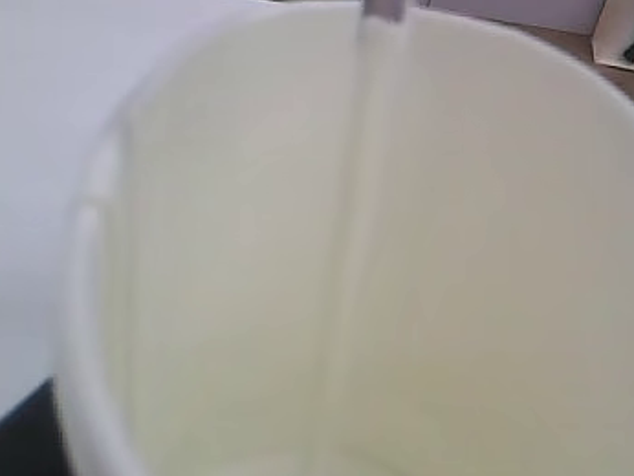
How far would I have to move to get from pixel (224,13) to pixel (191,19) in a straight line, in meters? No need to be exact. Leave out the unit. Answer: 0.02
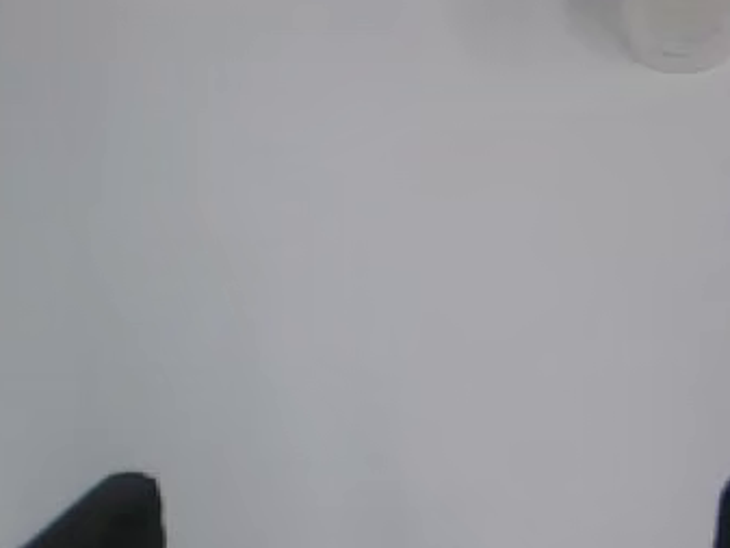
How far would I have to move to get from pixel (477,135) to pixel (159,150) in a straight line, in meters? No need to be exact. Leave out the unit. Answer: 0.15
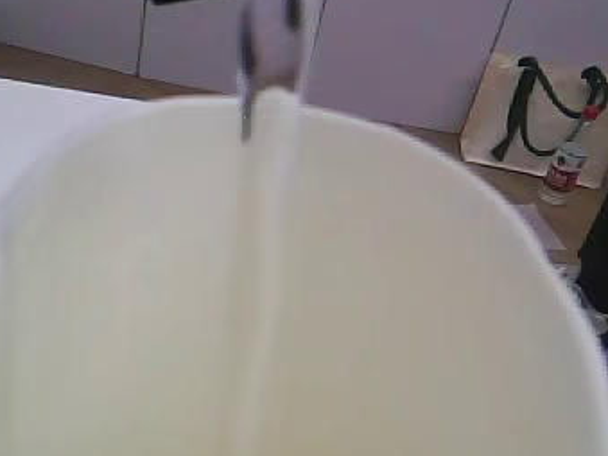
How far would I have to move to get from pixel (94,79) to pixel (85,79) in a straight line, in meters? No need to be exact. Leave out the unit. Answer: 0.02
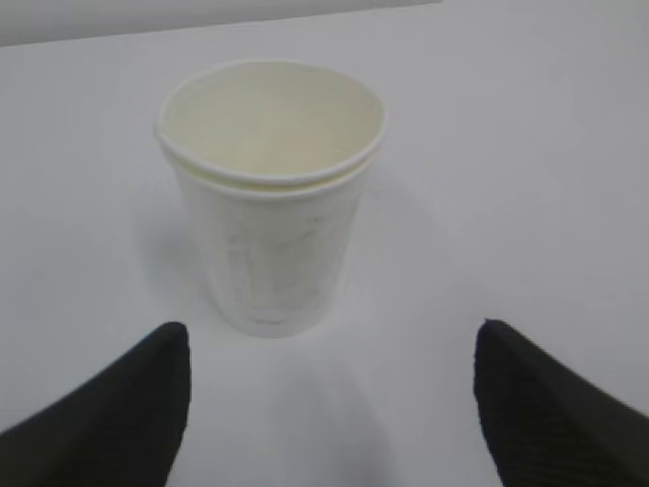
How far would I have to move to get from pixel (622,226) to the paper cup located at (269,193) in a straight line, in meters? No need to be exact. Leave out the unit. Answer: 0.22
